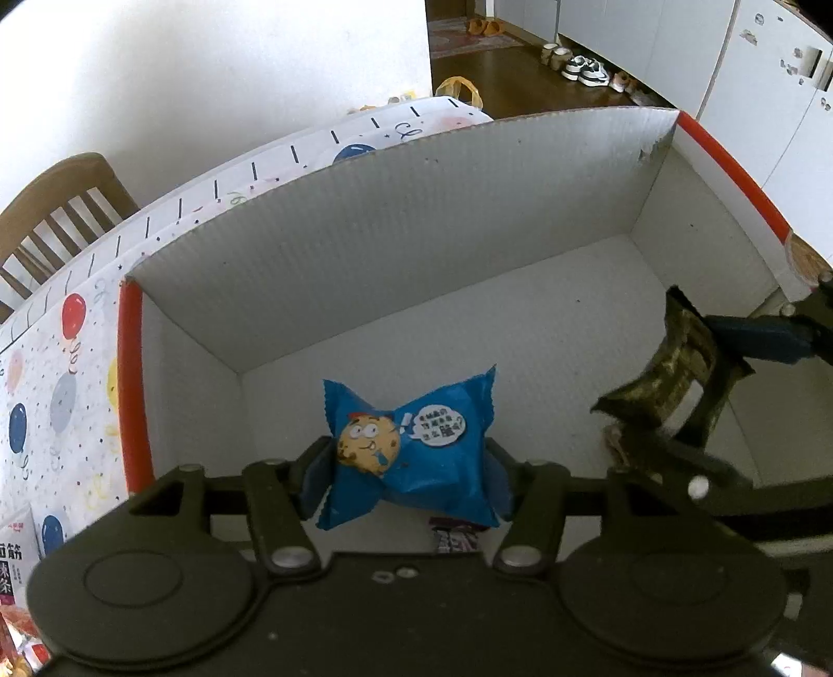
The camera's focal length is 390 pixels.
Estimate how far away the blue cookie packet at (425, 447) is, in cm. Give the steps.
Physical size ≈ 5.4 cm
Endpoints: (336, 449), (484, 447)
Size in pixels = sqrt((484 - 336)^2 + (449 - 447)^2) = 148 px
Distance = focal length * physical size / size in pixels = 390 * 5.4 / 148 = 14.2 cm
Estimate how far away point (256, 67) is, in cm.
67.5
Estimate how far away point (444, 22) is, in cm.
190.0
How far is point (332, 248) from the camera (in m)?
0.158
